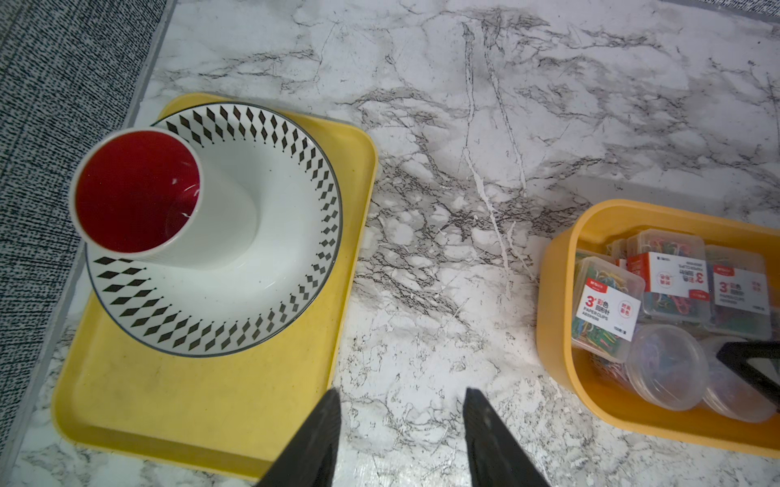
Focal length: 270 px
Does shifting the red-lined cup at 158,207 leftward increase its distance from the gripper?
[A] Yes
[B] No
[A]
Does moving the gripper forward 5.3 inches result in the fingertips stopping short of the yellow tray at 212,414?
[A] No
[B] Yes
[A]
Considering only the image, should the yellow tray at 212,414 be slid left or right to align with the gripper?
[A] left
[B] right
[B]
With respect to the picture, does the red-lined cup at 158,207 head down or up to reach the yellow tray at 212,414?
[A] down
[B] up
[A]
